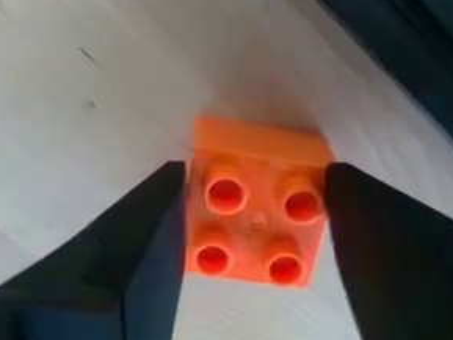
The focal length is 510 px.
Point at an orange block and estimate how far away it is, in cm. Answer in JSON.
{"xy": [256, 224], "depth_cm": 10.7}
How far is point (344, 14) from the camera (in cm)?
10.1
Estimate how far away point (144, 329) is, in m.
0.07
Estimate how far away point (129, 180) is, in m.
0.12
